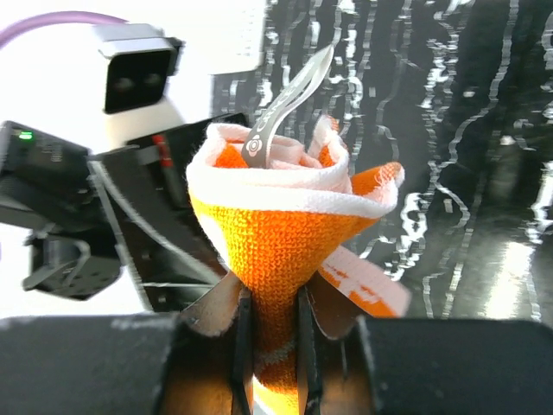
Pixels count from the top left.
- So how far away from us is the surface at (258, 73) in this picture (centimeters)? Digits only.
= 54.3
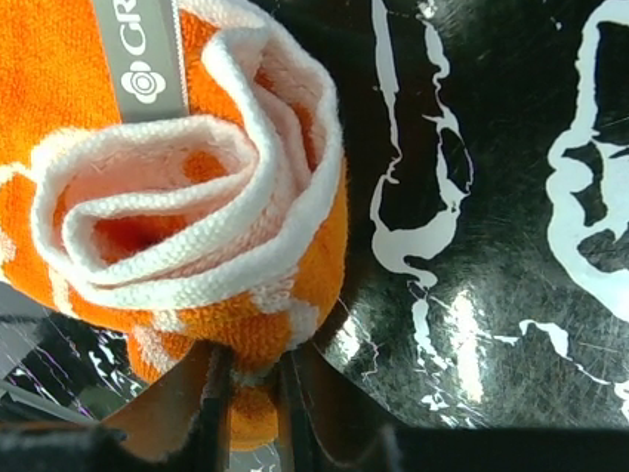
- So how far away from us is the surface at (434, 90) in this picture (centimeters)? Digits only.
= 11.0
